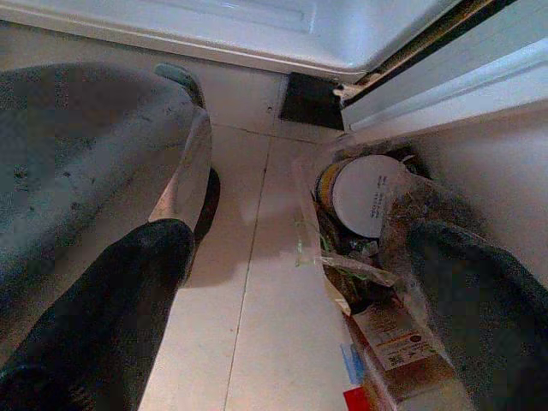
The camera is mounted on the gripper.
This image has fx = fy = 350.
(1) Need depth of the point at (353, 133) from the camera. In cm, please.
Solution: about 40.9 cm
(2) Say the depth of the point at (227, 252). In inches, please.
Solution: about 21.5 in
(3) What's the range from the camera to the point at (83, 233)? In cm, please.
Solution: about 10.6 cm
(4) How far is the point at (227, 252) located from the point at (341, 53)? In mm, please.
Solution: about 332 mm
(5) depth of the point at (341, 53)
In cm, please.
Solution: about 45.8 cm
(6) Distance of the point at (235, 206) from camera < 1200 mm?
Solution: yes
